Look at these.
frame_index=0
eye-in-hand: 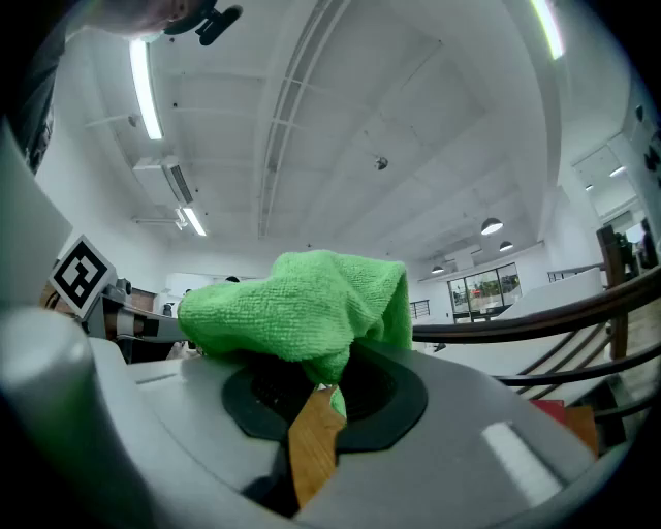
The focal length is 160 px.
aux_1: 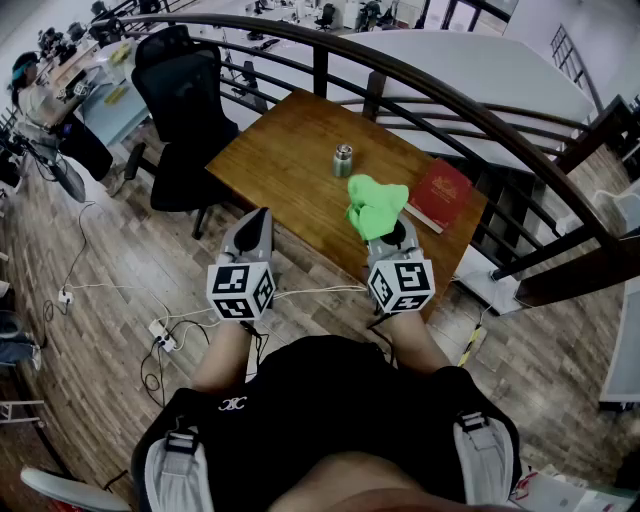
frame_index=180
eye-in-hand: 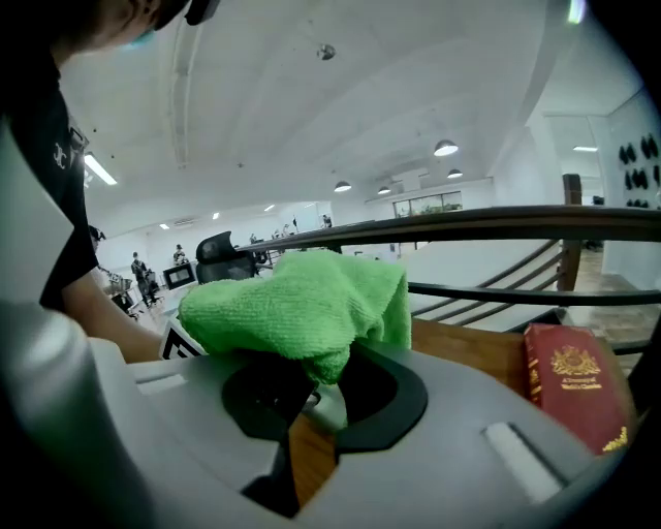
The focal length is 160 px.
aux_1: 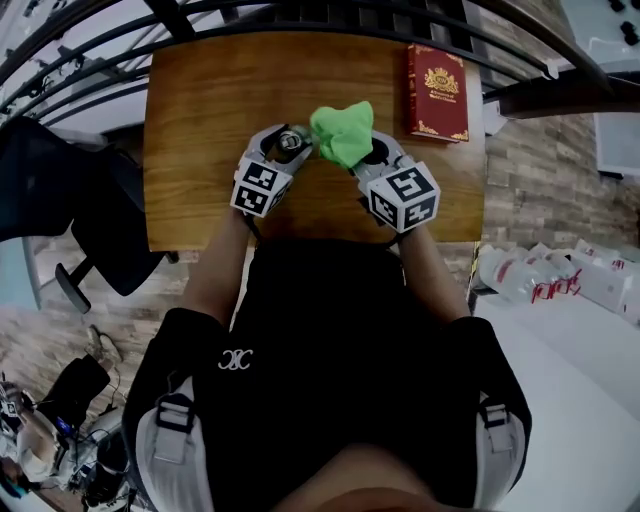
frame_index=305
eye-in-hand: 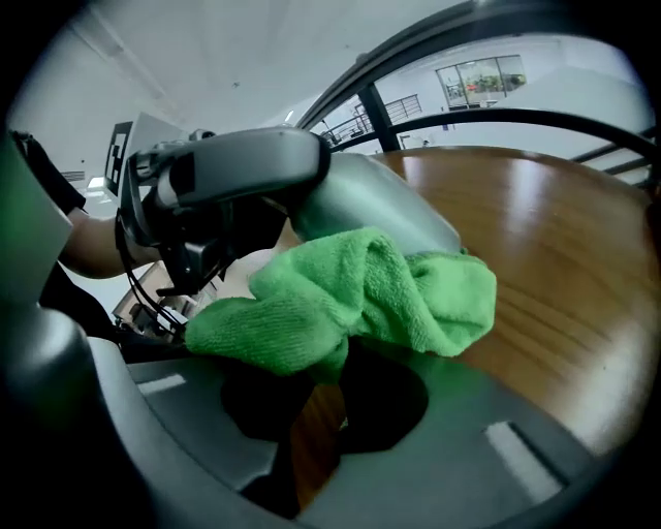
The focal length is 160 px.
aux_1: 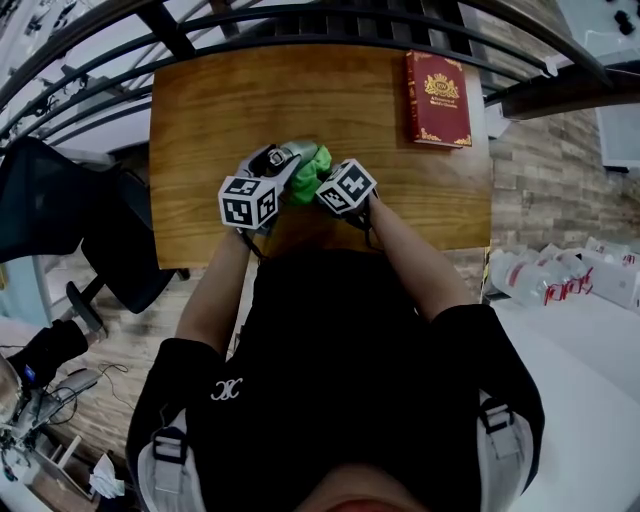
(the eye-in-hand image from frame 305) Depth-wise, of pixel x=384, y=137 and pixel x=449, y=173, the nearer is pixel x=449, y=173.
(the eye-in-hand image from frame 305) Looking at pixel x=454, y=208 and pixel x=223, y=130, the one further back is pixel x=223, y=130.
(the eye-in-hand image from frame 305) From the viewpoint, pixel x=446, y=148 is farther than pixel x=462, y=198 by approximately 0.10 meters.
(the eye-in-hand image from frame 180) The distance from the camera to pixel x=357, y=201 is 6.72 meters.
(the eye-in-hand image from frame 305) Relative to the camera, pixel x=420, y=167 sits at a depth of 0.24 meters.
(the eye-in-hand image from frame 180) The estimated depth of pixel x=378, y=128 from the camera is 3.16 meters.
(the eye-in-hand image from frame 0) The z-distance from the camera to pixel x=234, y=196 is 2.93 meters.
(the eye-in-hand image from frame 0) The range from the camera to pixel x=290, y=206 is 3.63 meters.
